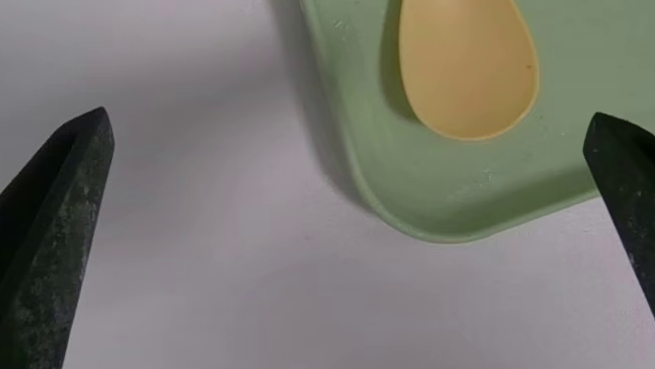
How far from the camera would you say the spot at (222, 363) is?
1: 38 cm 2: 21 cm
2

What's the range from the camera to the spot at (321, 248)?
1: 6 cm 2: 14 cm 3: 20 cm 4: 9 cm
3

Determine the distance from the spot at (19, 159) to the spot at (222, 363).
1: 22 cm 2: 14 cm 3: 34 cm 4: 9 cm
4

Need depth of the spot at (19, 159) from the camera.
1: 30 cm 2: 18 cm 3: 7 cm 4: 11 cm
2

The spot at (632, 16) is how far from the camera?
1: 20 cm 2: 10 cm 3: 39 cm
1

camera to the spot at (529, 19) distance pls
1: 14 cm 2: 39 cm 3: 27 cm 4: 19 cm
4

